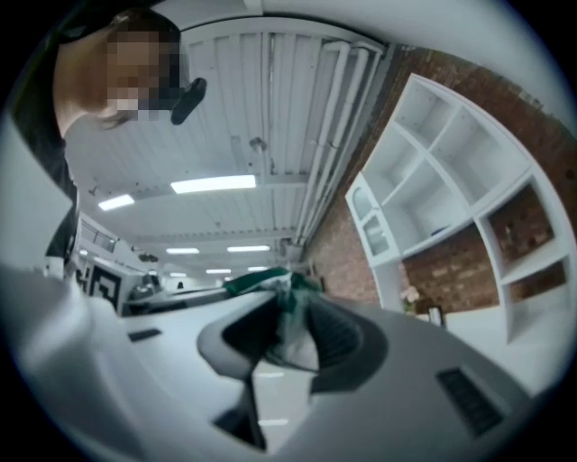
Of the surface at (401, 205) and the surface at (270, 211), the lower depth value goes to the surface at (401, 205).
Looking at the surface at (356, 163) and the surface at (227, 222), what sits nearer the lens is the surface at (356, 163).
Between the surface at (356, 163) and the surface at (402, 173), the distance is 0.70 meters.
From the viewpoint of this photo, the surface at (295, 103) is 1.15 meters away.
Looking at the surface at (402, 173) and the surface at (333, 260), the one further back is the surface at (333, 260).
